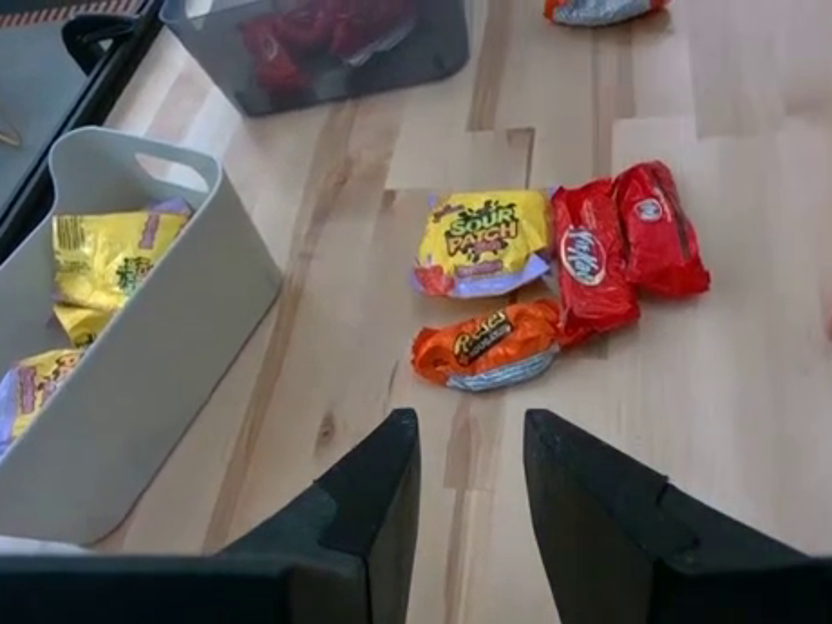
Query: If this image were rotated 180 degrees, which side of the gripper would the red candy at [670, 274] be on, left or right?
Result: left
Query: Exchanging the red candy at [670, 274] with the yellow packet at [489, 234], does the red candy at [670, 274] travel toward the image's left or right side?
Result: left
